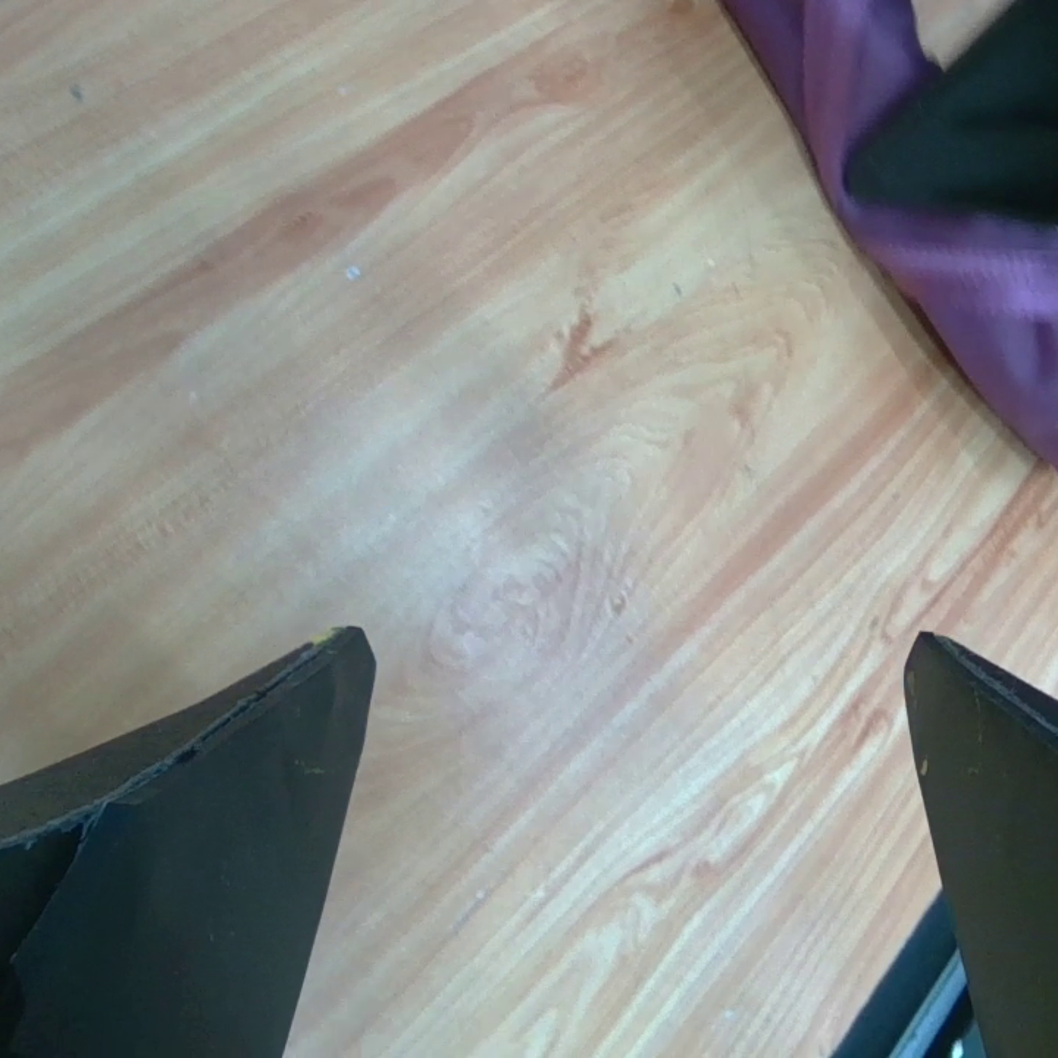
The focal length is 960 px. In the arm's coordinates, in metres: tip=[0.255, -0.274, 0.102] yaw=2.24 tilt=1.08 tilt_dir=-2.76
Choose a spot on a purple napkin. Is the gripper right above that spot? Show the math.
Purple napkin: pixel (1049, 343)
Going straight down, the gripper lands at: (459, 659)
Error right in the picture ≈ 0.176 m
Error up in the picture ≈ 0.100 m
Picture right, in the arm's axes = (cos(yaw), sin(yaw)) = (cos(2.24), sin(2.24)) = (-0.620, 0.784)
Picture up, in the arm's axes = (-sin(yaw), cos(yaw)) = (-0.784, -0.620)
Move = error right × picture right + error up × picture up = 0.176 × (-0.620, 0.784) + 0.100 × (-0.784, -0.620) = (-0.188, 0.076) m
New position = tip + move = (0.255, -0.274) + (-0.188, 0.076) = (0.067, -0.198) m
Distance to move = √((-0.188)² + 0.076²) = 0.203 m
Lined up (within 0.02 m)? 0.203 ≥ 0.02, so no
